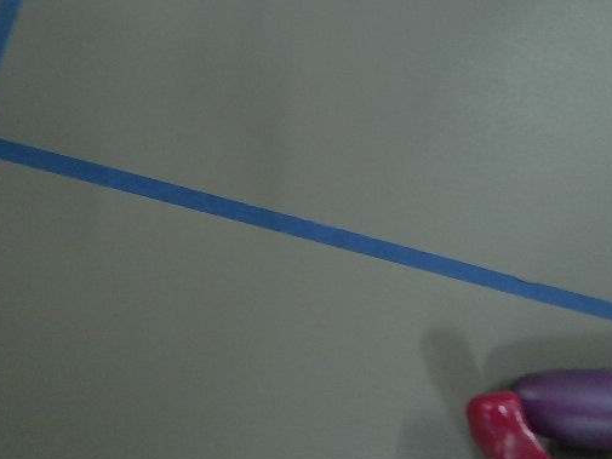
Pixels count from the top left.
The spot at pixel 119,221 appears at a camera distance of 11.5 inches.
The depth of the spot at pixel 498,432 is 10.6 inches.
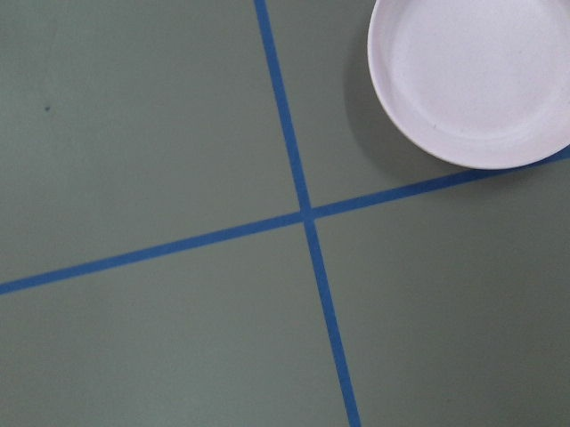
The spot at pixel 540,39 appears at a camera distance of 13.4 inches.
The depth of the spot at pixel 449,316 is 14.2 inches.
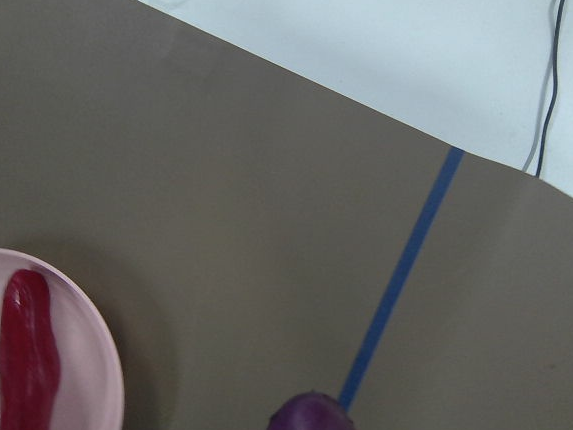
The spot at pixel 387,91 appears at a camera distance of 16.4 inches.
The depth of the spot at pixel 131,78 is 14.4 inches.
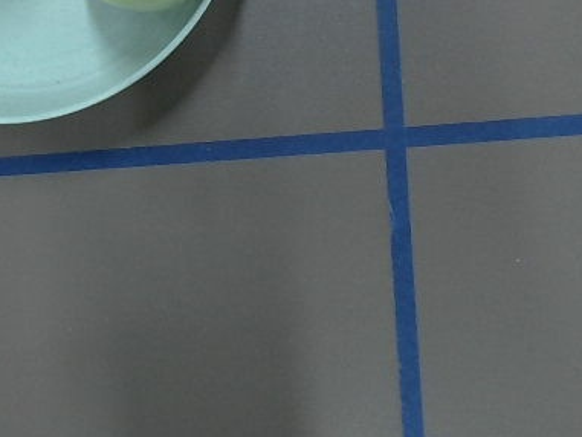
The spot at pixel 173,289 appears at a camera distance of 13.9 inches.
The depth of the spot at pixel 138,147 is 14.0 inches.
